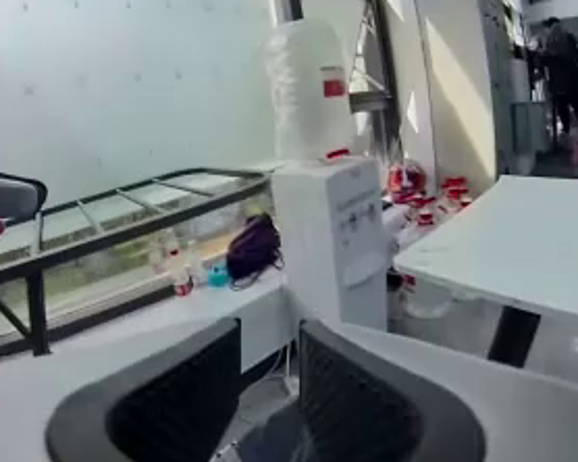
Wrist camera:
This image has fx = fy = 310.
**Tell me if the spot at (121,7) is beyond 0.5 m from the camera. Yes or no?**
Yes.

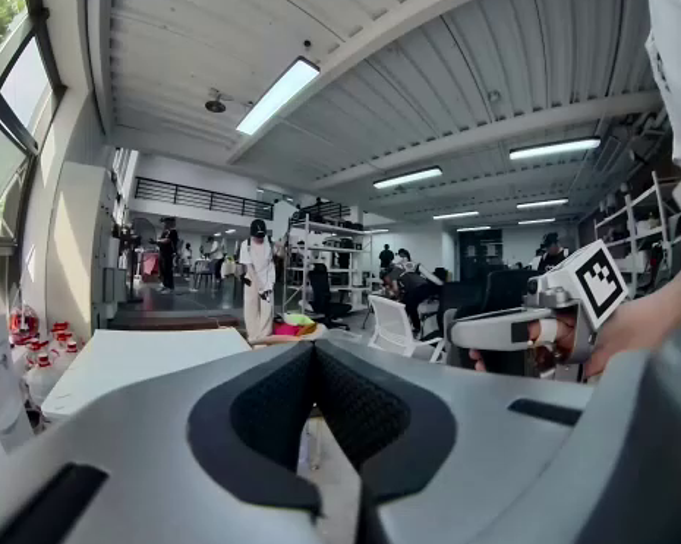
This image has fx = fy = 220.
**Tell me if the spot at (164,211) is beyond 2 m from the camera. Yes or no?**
Yes.

